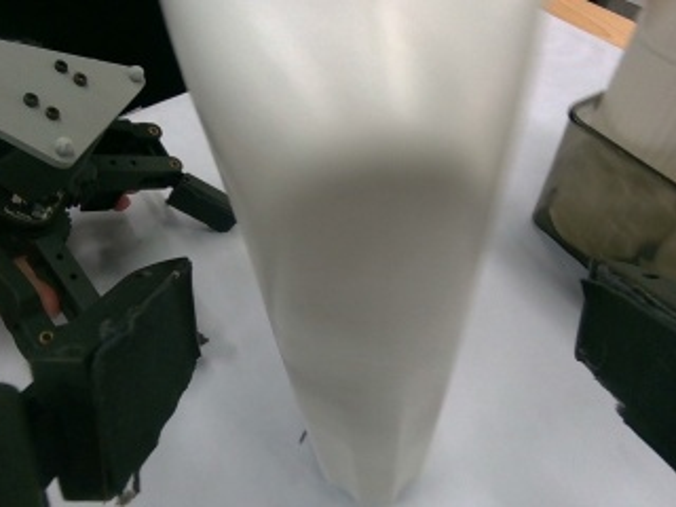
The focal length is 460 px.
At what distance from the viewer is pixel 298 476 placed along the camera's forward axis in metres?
0.199

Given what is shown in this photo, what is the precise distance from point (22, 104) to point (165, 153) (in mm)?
101

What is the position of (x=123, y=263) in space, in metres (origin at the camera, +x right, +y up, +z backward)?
(-0.128, -0.006, -0.276)

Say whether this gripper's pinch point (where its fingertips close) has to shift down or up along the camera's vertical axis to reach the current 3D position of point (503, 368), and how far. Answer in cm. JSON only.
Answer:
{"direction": "down", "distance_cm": 4.9}

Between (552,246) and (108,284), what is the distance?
0.257 meters

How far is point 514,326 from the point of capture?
0.233 meters

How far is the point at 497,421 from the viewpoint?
0.673ft

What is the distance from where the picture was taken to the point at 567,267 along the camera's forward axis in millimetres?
251

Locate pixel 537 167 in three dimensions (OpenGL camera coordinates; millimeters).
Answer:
(131, 56, -299)

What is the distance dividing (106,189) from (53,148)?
0.263 ft

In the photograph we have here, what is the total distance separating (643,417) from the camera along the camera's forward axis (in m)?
0.076

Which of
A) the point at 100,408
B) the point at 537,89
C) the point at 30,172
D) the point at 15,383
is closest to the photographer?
the point at 100,408

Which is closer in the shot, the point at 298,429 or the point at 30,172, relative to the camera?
the point at 30,172

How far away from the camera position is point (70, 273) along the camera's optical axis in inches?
7.83

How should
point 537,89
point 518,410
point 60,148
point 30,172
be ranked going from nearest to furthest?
point 60,148 → point 30,172 → point 518,410 → point 537,89

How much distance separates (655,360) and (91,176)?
0.230 m

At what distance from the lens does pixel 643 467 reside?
0.189 metres

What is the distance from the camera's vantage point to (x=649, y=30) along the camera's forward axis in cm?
16.9

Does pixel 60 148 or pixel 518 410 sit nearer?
pixel 60 148

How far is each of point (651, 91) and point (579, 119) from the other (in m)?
0.035

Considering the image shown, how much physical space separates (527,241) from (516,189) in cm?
4.2

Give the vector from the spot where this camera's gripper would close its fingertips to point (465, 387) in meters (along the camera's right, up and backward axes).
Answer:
(0.050, -0.057, -0.103)

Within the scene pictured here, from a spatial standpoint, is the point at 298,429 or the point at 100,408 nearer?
the point at 100,408

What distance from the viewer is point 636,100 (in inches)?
7.23

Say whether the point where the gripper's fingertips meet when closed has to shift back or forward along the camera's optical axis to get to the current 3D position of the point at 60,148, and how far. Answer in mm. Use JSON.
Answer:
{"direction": "forward", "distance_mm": 49}

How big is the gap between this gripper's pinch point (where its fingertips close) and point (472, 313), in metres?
0.142

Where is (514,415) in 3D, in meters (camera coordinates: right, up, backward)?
(0.080, -0.073, -0.206)
